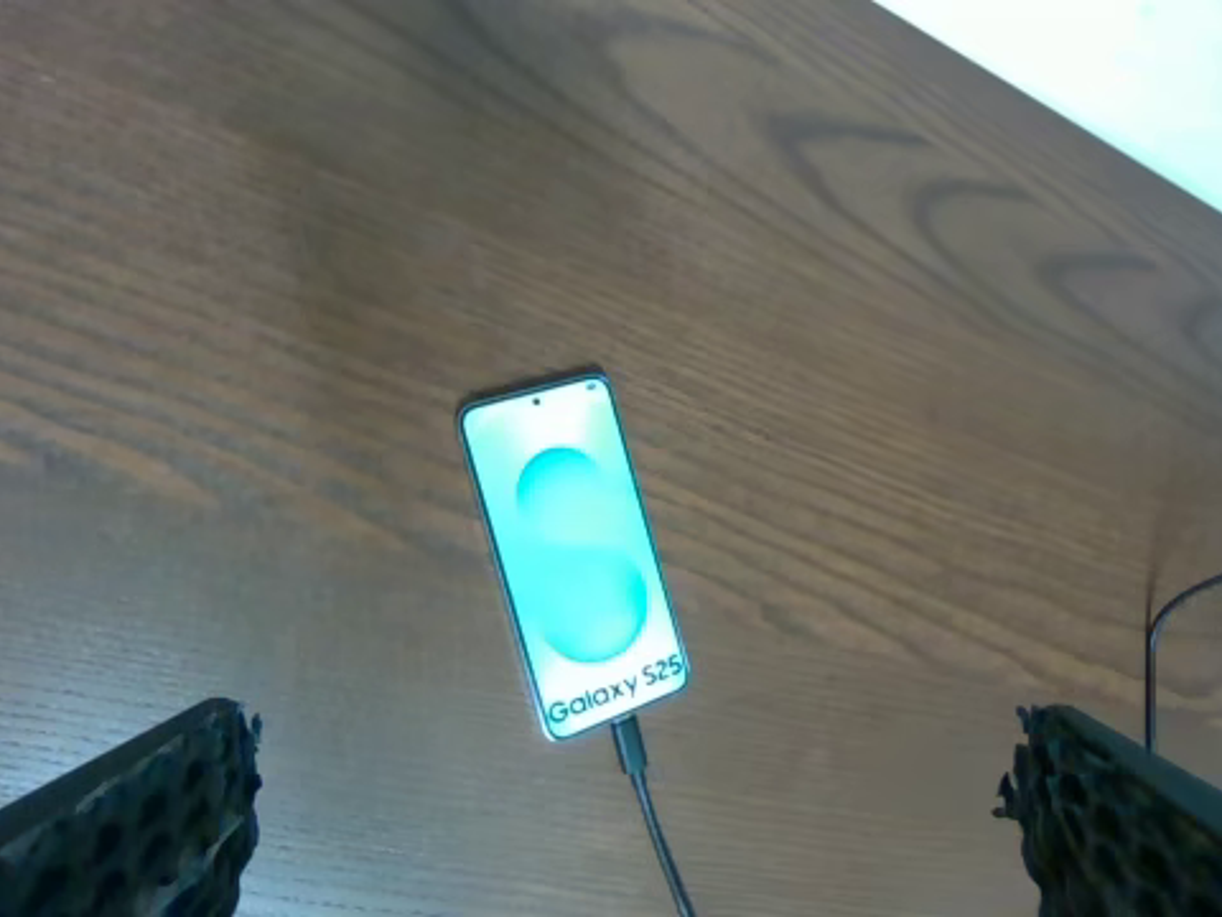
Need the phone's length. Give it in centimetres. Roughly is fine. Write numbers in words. Fifteen centimetres.
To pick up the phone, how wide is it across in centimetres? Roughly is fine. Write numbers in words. Seven centimetres.
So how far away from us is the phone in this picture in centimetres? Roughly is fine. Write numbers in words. Thirty-five centimetres.
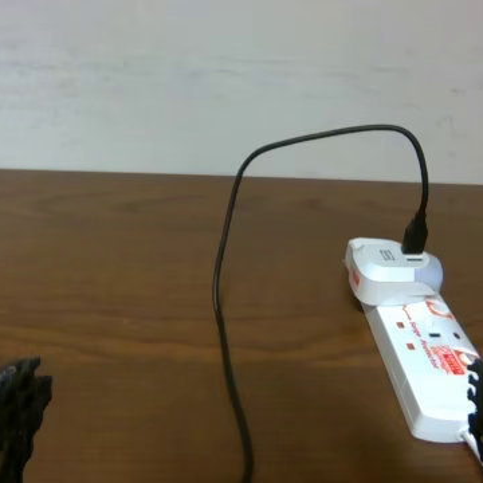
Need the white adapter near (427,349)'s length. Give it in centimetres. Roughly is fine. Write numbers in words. Sixteen centimetres.
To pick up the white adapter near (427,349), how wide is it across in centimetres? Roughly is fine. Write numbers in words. Six centimetres.
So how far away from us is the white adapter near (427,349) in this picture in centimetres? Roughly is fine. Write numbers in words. Thirty-one centimetres.
